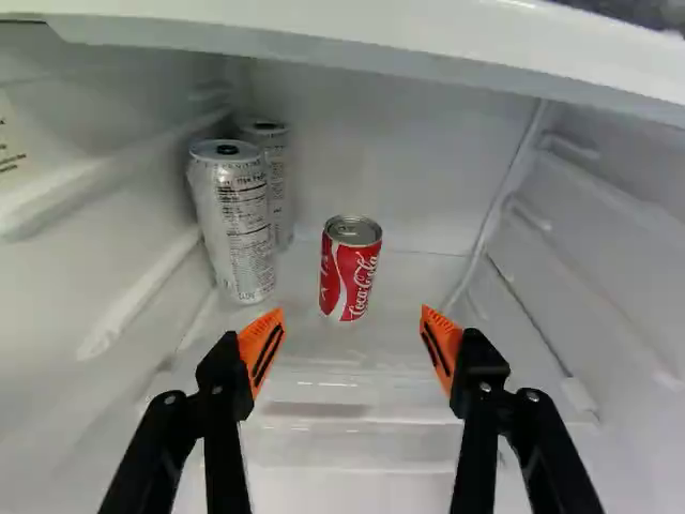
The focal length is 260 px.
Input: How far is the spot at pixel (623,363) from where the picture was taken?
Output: About 21.2 centimetres.
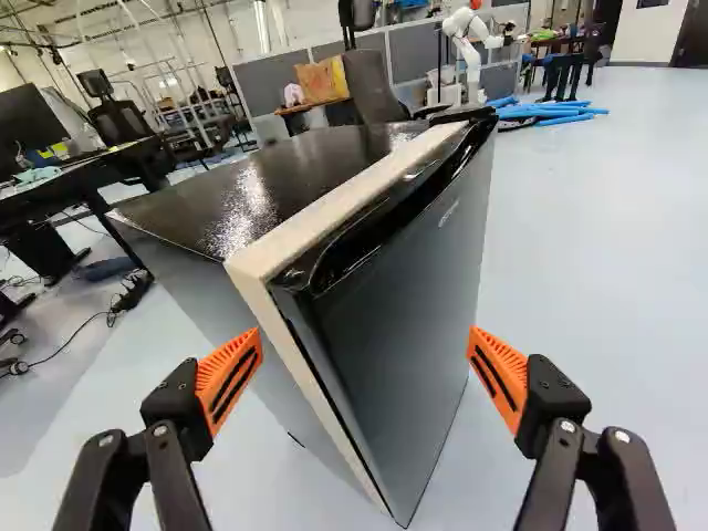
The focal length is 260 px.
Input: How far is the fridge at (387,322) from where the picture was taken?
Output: About 26.7 centimetres.
